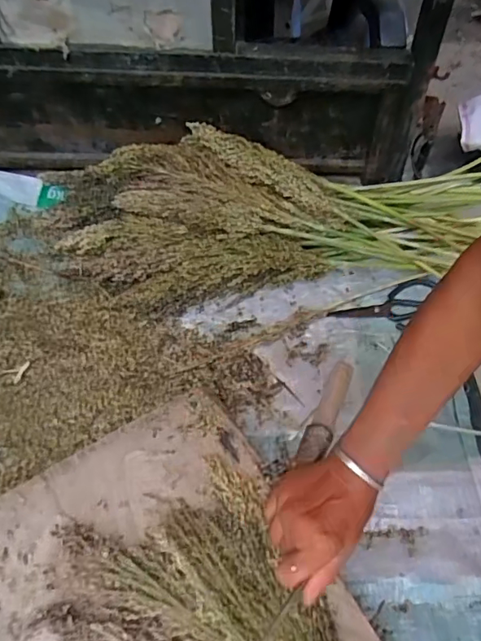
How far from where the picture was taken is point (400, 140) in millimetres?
817

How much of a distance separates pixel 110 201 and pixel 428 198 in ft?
1.76

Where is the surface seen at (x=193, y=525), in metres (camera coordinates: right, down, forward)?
(-0.045, 0.210, 0.586)

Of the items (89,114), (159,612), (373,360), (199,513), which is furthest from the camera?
(89,114)

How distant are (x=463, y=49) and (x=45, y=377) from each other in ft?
7.33

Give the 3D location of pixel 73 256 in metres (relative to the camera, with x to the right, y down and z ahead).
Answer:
(-0.258, -0.106, 0.852)

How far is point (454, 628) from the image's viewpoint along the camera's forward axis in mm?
573

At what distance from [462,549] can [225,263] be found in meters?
0.48

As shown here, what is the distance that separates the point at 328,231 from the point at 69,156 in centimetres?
46.8

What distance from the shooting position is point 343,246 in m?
0.82

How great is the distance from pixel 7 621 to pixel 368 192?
72.4 cm

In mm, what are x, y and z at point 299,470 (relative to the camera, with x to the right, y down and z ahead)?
(56, 135, 495)

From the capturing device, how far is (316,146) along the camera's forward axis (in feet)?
2.88

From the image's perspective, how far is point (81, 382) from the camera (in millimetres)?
739

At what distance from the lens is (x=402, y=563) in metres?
0.61

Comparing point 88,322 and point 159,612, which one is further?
point 88,322

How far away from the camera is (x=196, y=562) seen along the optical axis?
562mm

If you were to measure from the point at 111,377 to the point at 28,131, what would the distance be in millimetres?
445

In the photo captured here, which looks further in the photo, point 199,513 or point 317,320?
point 317,320

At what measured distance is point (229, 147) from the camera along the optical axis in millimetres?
824

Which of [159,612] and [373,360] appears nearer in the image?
[159,612]

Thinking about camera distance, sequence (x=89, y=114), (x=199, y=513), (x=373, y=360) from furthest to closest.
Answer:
1. (x=89, y=114)
2. (x=373, y=360)
3. (x=199, y=513)

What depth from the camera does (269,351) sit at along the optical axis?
29.78 inches
